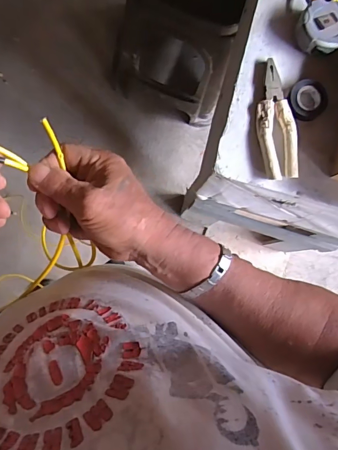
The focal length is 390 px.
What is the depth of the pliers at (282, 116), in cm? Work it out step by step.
Opposite edges: (268, 58), (286, 177)
True size across the view ≈ 20.0 cm
Size in pixels = √((286 − 268)² + (177 − 58)²) = 120 px
Distance = focal length × true size ÷ size in pixels = 390 × 20.0 ÷ 120 = 65.0 cm
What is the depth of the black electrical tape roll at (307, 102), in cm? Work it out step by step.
Opposite edges: (307, 78), (307, 121)
True size across the view ≈ 7.1 cm
Size in pixels = 121 − 78 = 43 px
Distance = focal length × true size ÷ size in pixels = 390 × 7.1 ÷ 43 = 64.4 cm
